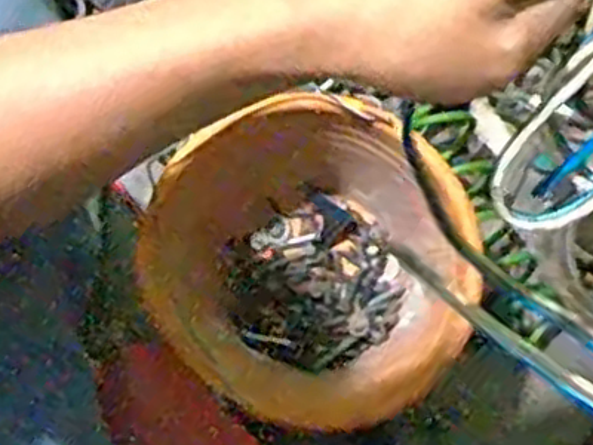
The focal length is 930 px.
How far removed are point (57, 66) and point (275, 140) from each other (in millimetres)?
535

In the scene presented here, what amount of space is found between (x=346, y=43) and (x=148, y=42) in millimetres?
71

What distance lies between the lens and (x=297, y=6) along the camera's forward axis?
333 mm

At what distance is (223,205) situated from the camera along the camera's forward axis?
2.797 feet

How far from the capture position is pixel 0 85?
1.054ft

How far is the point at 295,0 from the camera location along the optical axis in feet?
1.10

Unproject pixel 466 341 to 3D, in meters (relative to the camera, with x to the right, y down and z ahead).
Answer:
(0.124, 0.087, 0.689)

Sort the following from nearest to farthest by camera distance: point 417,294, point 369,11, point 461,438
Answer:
1. point 369,11
2. point 461,438
3. point 417,294

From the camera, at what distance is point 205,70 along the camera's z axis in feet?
1.08

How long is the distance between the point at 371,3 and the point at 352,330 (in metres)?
0.54

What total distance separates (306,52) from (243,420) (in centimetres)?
39.8

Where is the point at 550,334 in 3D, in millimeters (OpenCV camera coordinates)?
(228, 101, 850)

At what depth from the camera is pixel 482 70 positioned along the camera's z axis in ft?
1.08

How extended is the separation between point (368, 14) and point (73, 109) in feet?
0.35

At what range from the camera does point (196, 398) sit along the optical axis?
0.65 m

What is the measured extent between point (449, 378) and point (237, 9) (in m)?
0.42

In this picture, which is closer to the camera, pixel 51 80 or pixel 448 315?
pixel 51 80

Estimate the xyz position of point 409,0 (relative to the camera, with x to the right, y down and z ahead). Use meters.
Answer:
(0.038, -0.075, 0.318)

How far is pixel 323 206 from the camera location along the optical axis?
0.86 meters

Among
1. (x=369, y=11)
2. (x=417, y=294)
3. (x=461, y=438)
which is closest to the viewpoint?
(x=369, y=11)

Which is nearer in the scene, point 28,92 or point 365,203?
point 28,92

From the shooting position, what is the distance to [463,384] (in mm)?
680

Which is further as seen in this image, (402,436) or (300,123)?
(300,123)
